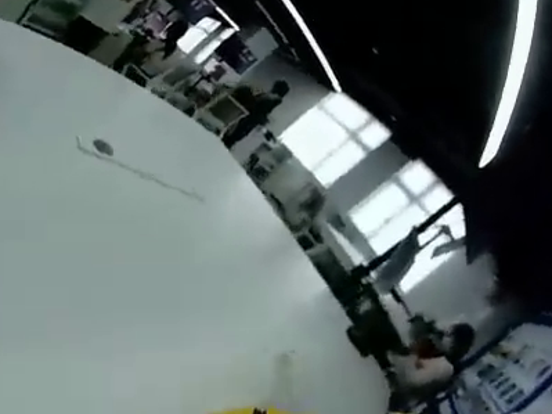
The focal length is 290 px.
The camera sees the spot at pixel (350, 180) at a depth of 4.825 m.
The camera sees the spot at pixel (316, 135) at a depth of 5.254 m.
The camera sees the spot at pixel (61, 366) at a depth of 0.132 m.
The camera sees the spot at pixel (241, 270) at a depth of 0.472 m.
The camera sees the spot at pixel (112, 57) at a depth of 2.299 m.
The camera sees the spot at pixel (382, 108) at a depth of 4.715 m.
